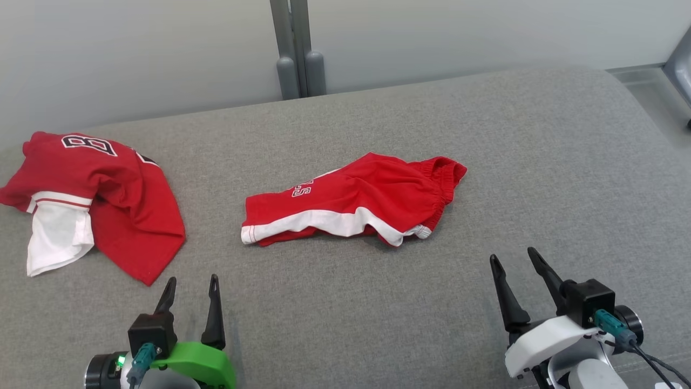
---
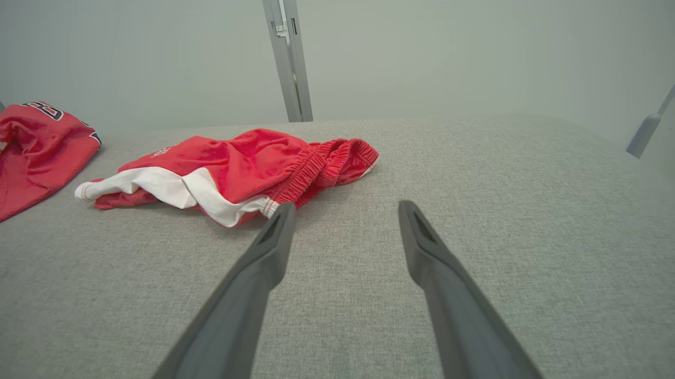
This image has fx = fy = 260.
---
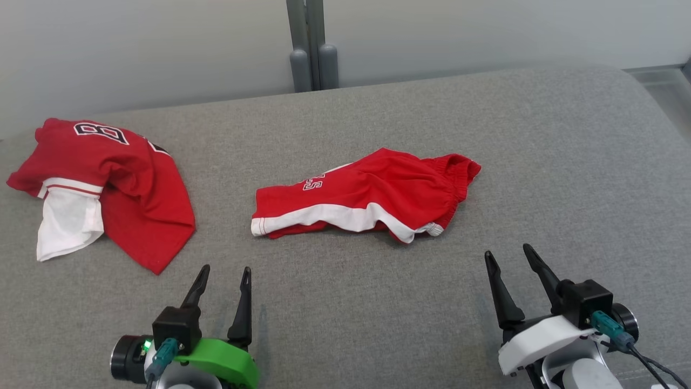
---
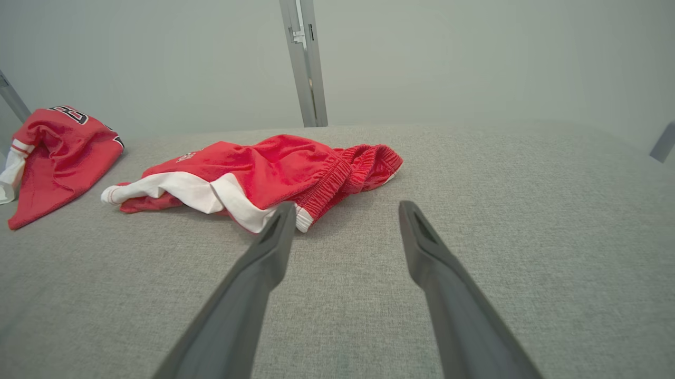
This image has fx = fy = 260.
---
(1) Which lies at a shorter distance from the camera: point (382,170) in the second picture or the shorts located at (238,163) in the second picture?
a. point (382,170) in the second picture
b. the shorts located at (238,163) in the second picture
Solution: b. the shorts located at (238,163) in the second picture
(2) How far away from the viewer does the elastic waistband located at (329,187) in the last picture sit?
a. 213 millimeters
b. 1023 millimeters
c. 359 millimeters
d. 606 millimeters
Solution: a. 213 millimeters
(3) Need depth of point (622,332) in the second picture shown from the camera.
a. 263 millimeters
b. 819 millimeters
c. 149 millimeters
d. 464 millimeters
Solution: c. 149 millimeters
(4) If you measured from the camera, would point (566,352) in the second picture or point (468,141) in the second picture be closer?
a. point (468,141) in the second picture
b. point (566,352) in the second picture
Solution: b. point (566,352) in the second picture
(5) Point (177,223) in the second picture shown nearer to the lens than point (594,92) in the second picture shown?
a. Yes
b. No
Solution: a. Yes
